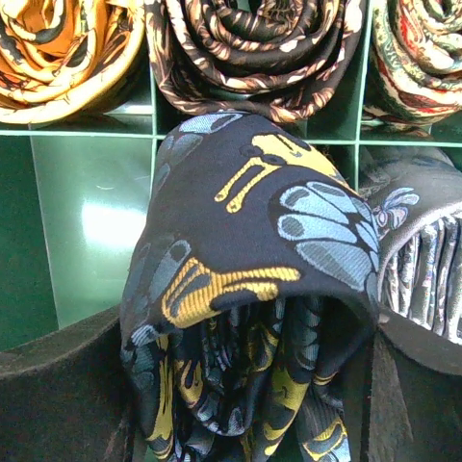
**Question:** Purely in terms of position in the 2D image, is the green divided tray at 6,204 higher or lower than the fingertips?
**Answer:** In the 2D image, the green divided tray at 6,204 appears higher than the fingertips.

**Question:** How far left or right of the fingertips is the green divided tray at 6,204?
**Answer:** 8.8 centimeters to the left, roughly.

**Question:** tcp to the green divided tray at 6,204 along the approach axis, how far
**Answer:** 2.4 centimeters along the approach axis.

